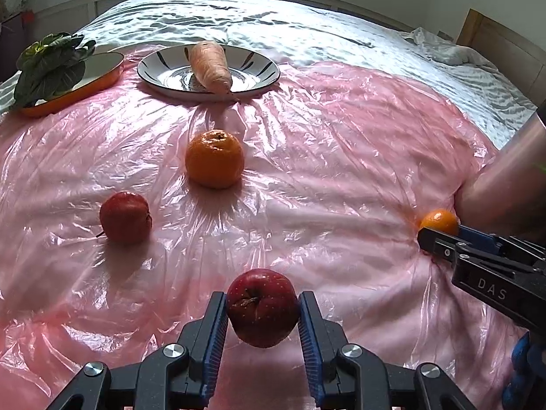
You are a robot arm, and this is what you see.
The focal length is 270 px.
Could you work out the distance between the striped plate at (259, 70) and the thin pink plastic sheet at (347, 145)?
20.7 centimetres
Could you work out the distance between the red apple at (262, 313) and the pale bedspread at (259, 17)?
81.2 centimetres
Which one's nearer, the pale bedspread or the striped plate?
The striped plate
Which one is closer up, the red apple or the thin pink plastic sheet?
The red apple
